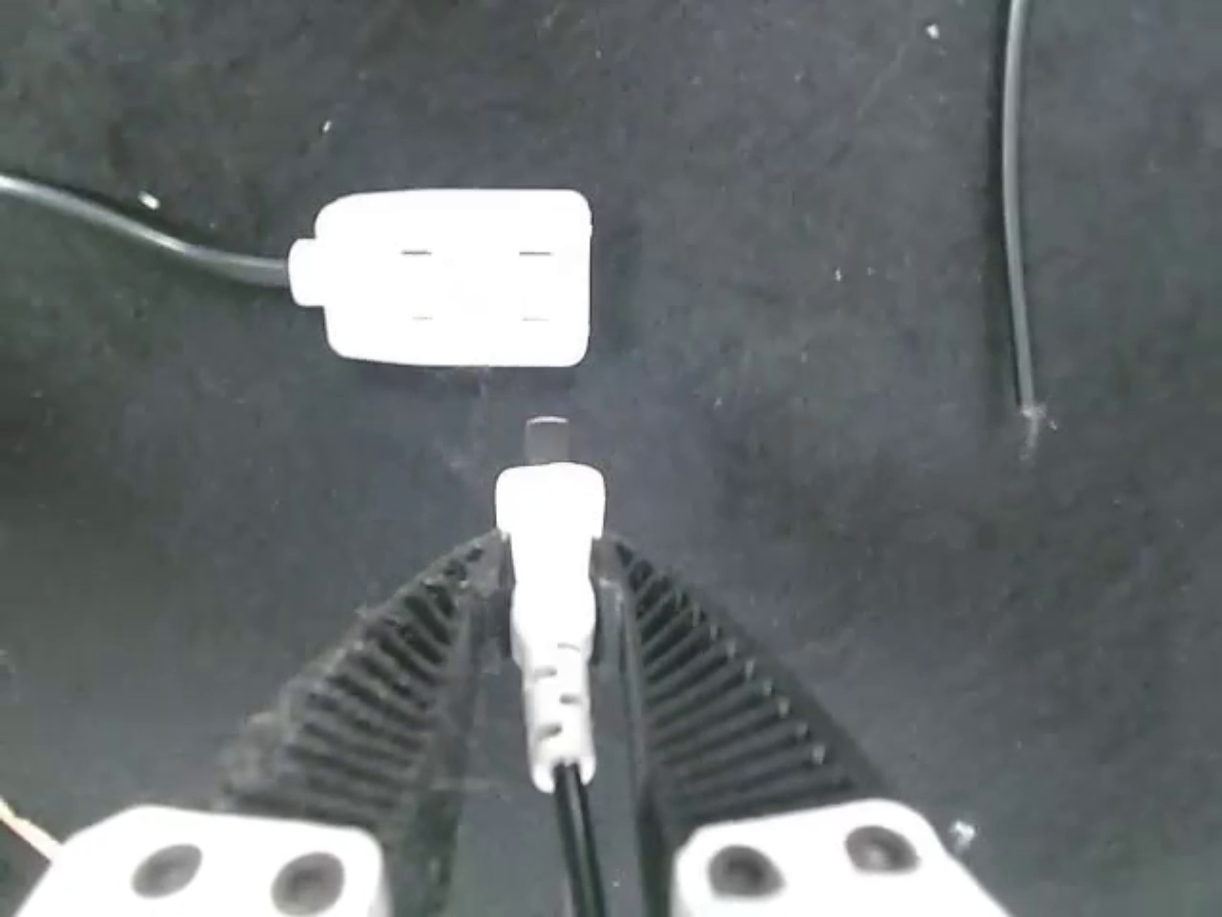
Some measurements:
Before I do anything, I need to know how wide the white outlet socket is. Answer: about 3.3 cm
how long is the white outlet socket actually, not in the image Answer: about 5.8 cm
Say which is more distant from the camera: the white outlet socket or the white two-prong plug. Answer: the white outlet socket
